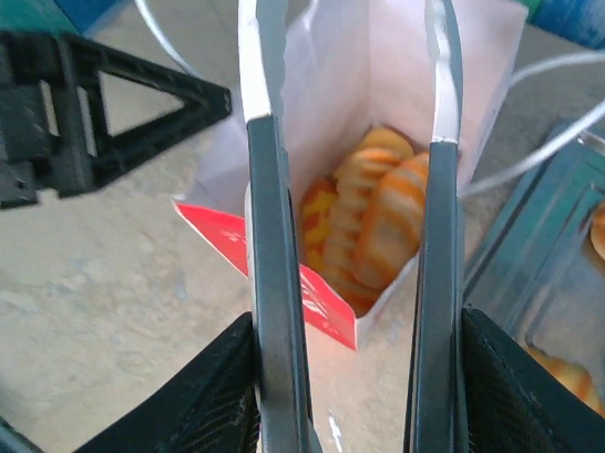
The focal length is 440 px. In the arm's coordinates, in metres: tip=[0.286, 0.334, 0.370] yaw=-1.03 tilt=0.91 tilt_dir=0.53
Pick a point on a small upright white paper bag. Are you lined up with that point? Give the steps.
Small upright white paper bag: at (488, 44)
Going straight down, the gripper lands at: (362, 371)
Offset right in the picture ≈ 0.085 m
Offset up in the picture ≈ 0.192 m
Picture right, in the arm's axes = (cos(yaw), sin(yaw)) = (cos(-1.03), sin(-1.03)) = (0.515, -0.857)
Picture up, in the arm's axes = (-sin(yaw), cos(yaw)) = (0.857, 0.515)
Move = offset right × picture right + offset up × picture up = 0.085 × (0.515, -0.857) + 0.192 × (0.857, 0.515) = (0.208, 0.026) m
Goal = tip + move = (0.286, 0.334) + (0.208, 0.026) = (0.494, 0.360) m
Distance to move = √(0.208² + 0.026²) = 0.210 m
Lined up (within 0.02 m)? 0.210 ≥ 0.02, so no
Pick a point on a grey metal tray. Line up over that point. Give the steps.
Grey metal tray: at (554, 255)
Going straight down, the gripper lands at: (362, 371)
Offset right in the picture ≈ 0.207 m
Offset up in the picture ≈ 0.114 m
Picture right, in the arm's axes = (cos(yaw), sin(yaw)) = (cos(-1.03), sin(-1.03)) = (0.515, -0.857)
Picture up, in the arm's axes = (-sin(yaw), cos(yaw)) = (0.857, 0.515)
Move = offset right × picture right + offset up × picture up = 0.207 × (0.515, -0.857) + 0.114 × (0.857, 0.515) = (0.204, -0.119) m
Goal = tip + move = (0.286, 0.334) + (0.204, -0.119) = (0.490, 0.215) m
Distance to move = √(0.204² + (-0.119)²) = 0.236 m
Lined up already (within 0.02 m)? 0.236 ≥ 0.02, so no
